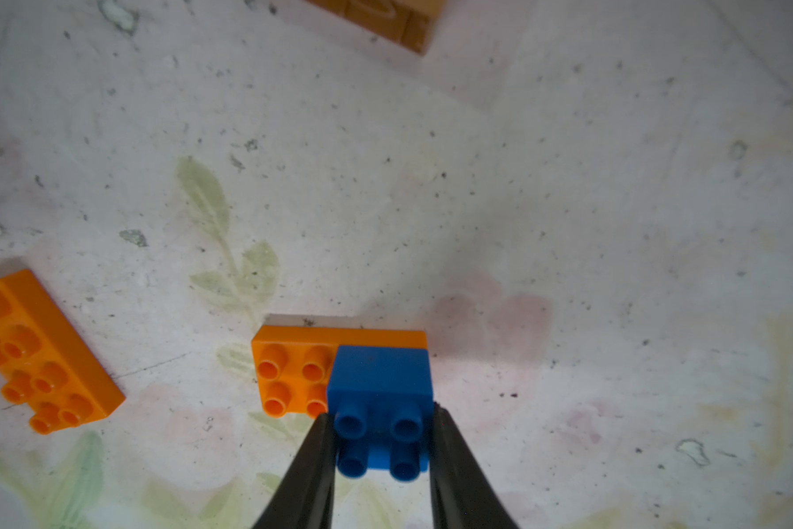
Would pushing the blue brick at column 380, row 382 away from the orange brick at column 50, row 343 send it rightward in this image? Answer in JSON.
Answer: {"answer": "yes"}
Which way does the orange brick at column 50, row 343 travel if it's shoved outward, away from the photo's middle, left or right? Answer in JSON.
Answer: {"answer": "left"}
